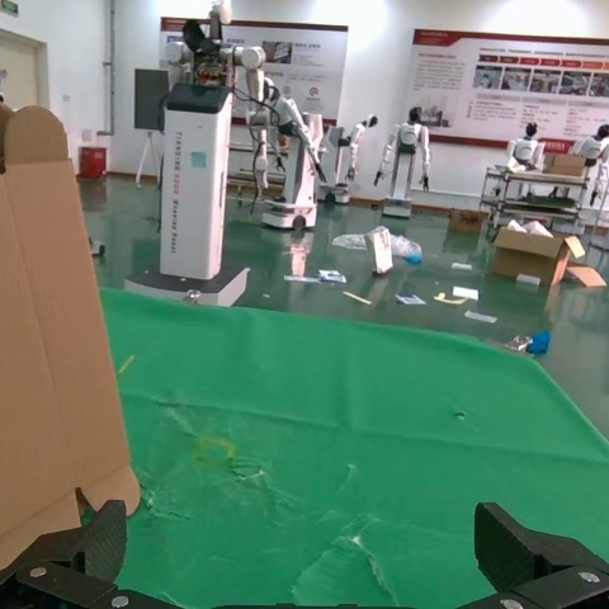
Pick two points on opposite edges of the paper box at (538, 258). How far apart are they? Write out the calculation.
Physical span ≈ 34.7 cm
Opposite edges: (536, 277), (541, 236)
Span in pixels = sqrt((541 - 536)^2 + (277 - 236)^2) = 41 px
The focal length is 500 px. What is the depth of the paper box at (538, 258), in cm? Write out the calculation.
Depth = focal length * physical span / span in pixels = 500 * 34.7 / 41 = 423.2 cm
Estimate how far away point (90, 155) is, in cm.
600.1
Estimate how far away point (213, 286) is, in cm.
251.2
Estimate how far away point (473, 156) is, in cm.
588.3
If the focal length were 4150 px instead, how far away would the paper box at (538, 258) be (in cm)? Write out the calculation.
Depth = focal length * physical span / span in pixels = 4150 * 34.7 / 41 = 3512.3 cm
